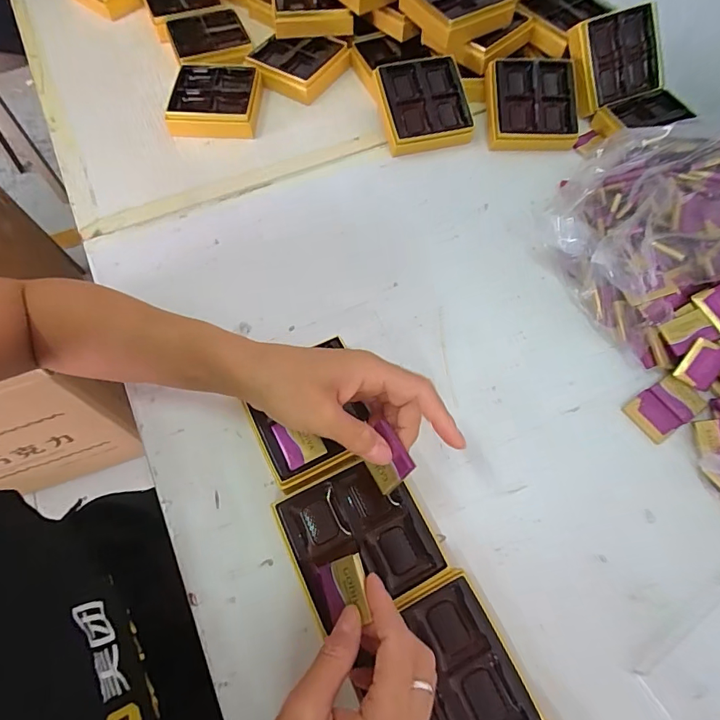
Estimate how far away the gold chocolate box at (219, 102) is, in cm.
52.9
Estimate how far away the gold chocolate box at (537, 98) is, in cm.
51.2
